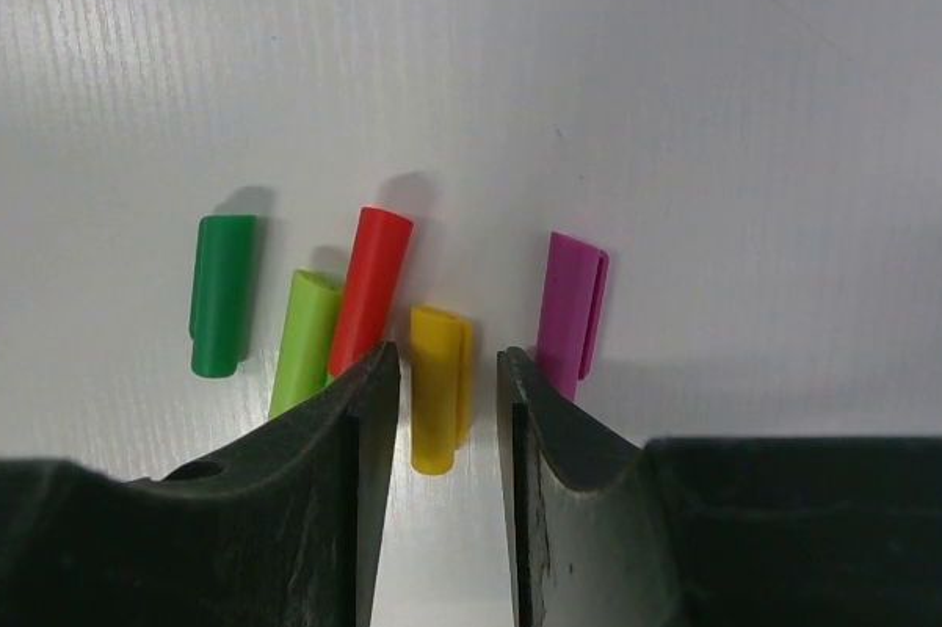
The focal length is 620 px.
(1) If the arm slides the dark green cap at [221, 295] to the right in the image, does that move it toward or away from the yellow cap at [439, 383]?
Solution: Toward.
(2) In image pixel coordinates, with x growing rightward, does the yellow cap at [439, 383] have a larger x value than the dark green cap at [221, 295]?
Solution: Yes.
